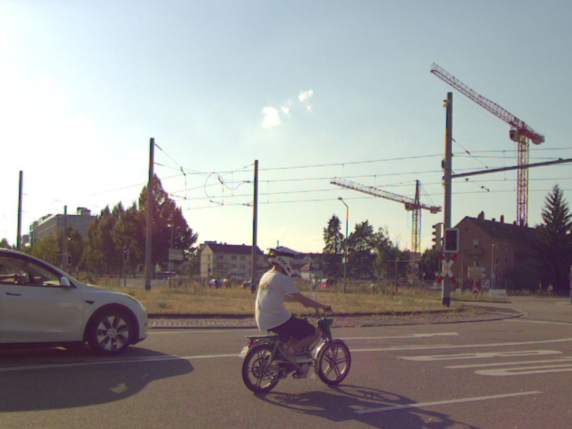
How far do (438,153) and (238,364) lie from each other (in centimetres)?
2193

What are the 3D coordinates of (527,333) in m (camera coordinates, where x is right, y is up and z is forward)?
(5.92, -2.80, 16.06)

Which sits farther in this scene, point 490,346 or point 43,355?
point 490,346

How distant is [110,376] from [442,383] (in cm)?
429

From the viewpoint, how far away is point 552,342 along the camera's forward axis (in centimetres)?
1404

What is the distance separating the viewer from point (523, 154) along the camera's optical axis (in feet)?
86.8

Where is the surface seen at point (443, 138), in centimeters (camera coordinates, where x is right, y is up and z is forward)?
(652, 300, 2774)

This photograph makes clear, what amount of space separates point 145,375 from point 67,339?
2.09m

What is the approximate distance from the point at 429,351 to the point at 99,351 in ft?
18.8

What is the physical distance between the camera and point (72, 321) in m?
10.0

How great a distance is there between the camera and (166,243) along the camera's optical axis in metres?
77.2

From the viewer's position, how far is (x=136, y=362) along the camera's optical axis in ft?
31.2

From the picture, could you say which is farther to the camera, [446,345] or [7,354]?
[446,345]

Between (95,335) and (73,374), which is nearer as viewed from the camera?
(73,374)

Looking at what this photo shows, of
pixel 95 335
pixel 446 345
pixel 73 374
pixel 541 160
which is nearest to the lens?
pixel 73 374

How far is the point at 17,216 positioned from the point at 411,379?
47.3 m

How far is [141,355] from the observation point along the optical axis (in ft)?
33.4

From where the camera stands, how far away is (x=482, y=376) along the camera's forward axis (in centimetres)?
907

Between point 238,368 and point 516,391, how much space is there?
352cm

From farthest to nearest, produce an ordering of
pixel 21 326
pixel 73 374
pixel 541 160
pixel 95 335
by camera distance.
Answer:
pixel 541 160 > pixel 95 335 > pixel 21 326 > pixel 73 374

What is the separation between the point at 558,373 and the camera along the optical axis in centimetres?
968

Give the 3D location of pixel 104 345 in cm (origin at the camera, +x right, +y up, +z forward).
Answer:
(-313, -217, 1116)

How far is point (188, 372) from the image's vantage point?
28.9 feet
